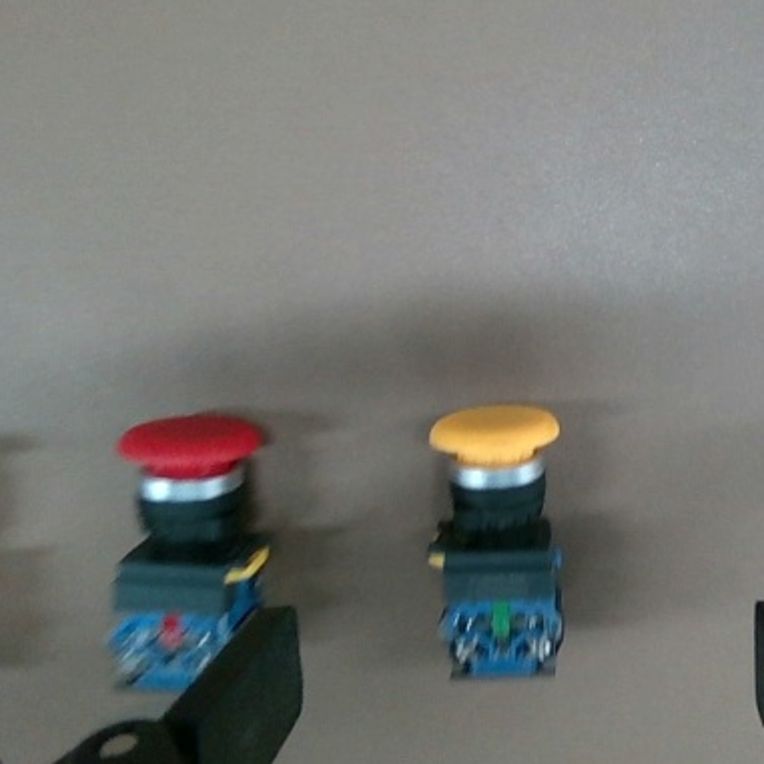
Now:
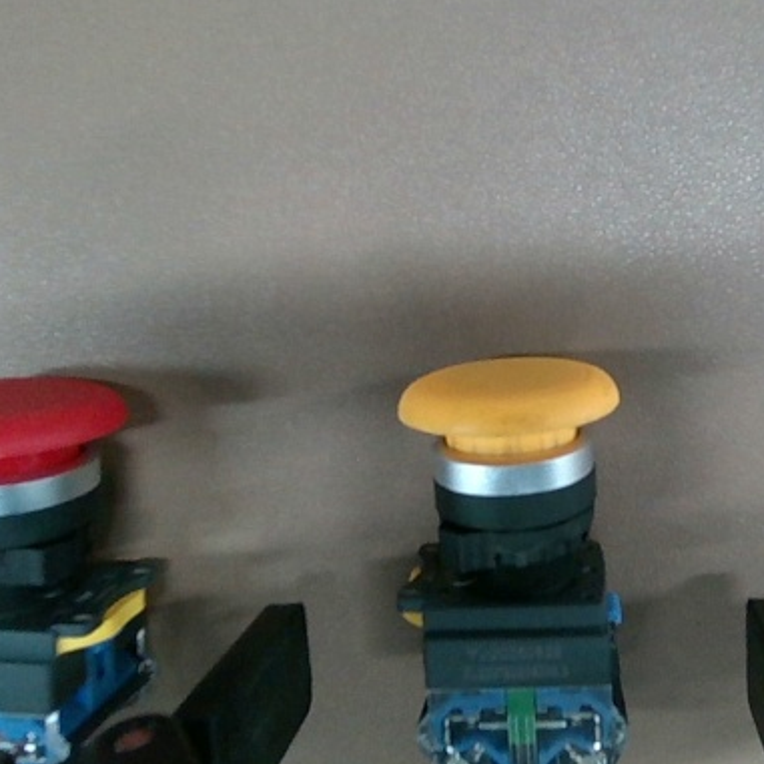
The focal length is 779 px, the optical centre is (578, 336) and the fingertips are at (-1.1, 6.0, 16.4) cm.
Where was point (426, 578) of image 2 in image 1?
[443, 538]
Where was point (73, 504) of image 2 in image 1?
[230, 495]
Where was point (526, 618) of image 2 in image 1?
[504, 560]
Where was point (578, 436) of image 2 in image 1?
[535, 453]
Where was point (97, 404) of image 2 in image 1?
[243, 432]
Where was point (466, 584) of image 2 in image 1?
[468, 540]
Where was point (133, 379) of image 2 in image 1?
[259, 415]
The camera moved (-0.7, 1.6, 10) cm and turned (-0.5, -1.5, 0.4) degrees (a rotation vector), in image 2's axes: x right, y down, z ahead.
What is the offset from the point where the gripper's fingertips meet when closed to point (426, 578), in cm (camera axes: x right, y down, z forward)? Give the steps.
In image 1: (443, 538)
Lens distortion: small
With the camera's turn undone = (443, 538) rotated by (0.5, 1.5, -0.4) degrees = (466, 531)
Parallax in y = 531 − 578 = -47 px
Pixels from centre = 531 − 336 = 195 px
Depth = (focal length × move down − pixels from centre × move ahead) ÷ parallax = (779 × 1.6 − 195 × 10) ÷ (-47) = (1246.4 − 1950) ÷ (-47) = -703.6 ÷ (-47) = 15.0 cm
Right of the camera = (x − centre x) × depth ÷ focal length = (426 − 578) × 15.0 ÷ 779 = -2.9 cm
Down from the camera = (y − centre y) × depth ÷ focal length = (578 − 336) × 15.0 ÷ 779 = 4.7 cm
From the fingertips = (right, down, depth) − fingertips = (-2.9, 4.7, 15.0) − (-1.1, 6.0, 16.4) = (-1.8, -1.3, -1.4) cm
Between the fingers? maybe
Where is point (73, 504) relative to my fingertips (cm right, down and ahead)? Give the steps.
In image 1: (230, 495)
Lens distortion: small
With the camera's turn undone = (230, 495) rotated by (0.5, 1.5, -0.4) degrees = (256, 489)
Parallax in x = 256 − 73 = 183 px
Pixels from centre = 256 − 578 = -322 px
Depth = (focal length × move right − pixels from centre × move ahead) ÷ parallax = (779 × (-0.7) − (-322) × 10) ÷ 183 = (-545.3 − (-3220)) ÷ 183 = 2674.7 ÷ 183 = 14.6 cm
Right of the camera = (x − centre x) × depth ÷ focal length = (73 − 578) × 14.6 ÷ 779 = -9.5 cm
Down from the camera = (y − centre y) × depth ÷ focal length = (504 − 336) × 14.6 ÷ 779 = 3.1 cm
From the fingertips = (right, down, depth) − fingertips = (-9.5, 3.1, 14.6) − (-1.1, 6.0, 16.4) = (-8.4, -2.9, -1.8) cm
Between the fingers? no
